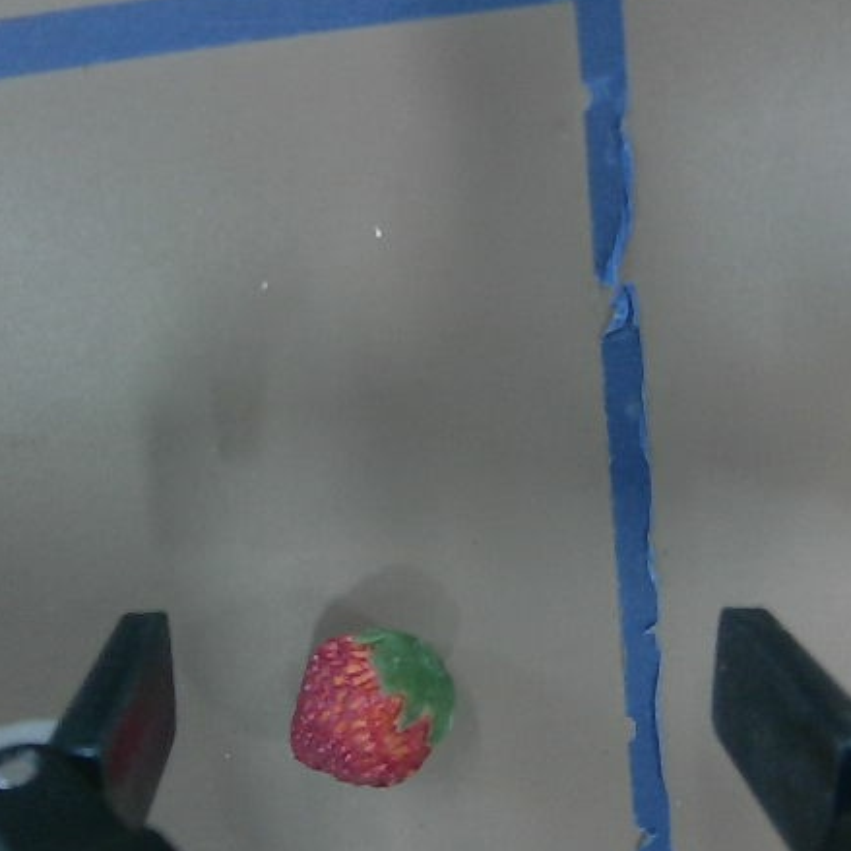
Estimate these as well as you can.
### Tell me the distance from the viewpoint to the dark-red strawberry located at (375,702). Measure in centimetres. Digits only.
18.4

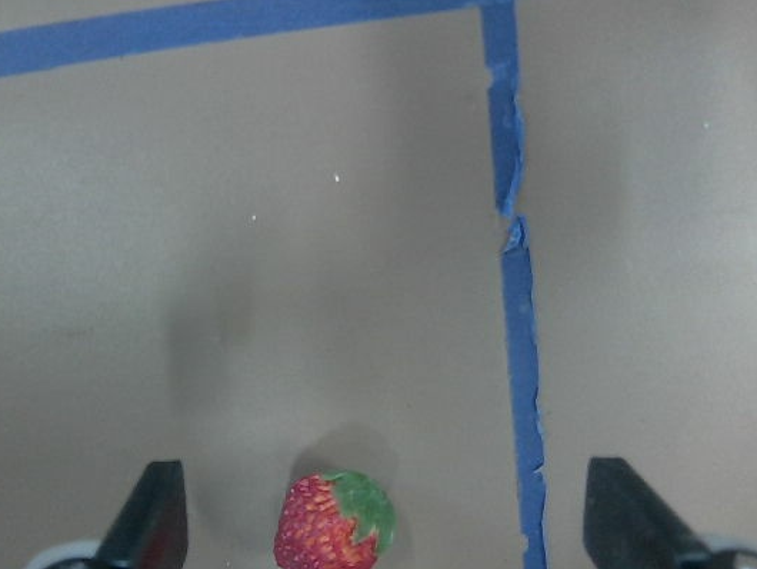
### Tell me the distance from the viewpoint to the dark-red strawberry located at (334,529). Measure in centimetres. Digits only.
18.4

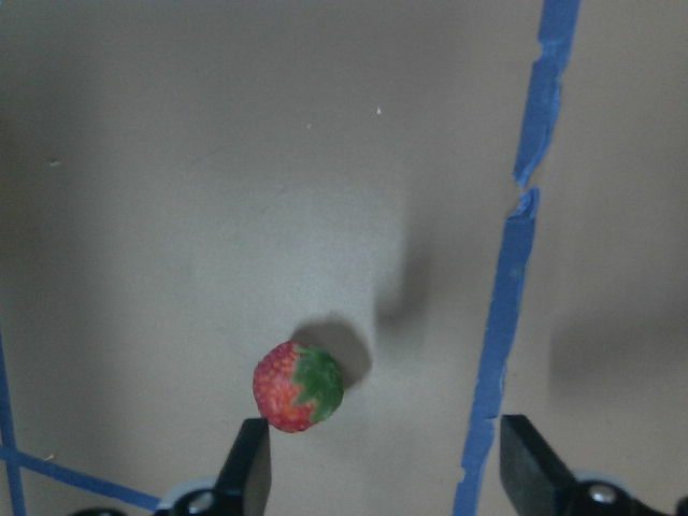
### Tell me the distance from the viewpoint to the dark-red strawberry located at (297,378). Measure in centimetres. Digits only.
17.3

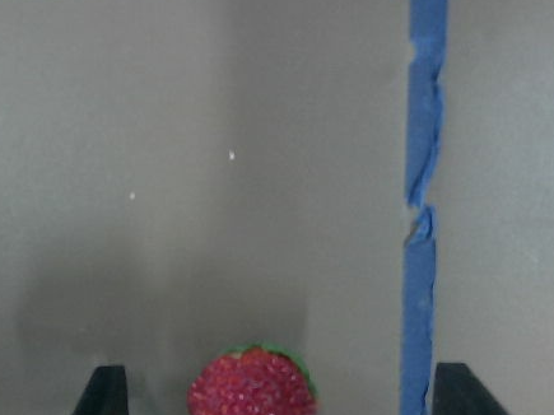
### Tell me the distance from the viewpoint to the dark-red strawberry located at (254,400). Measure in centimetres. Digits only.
14.2

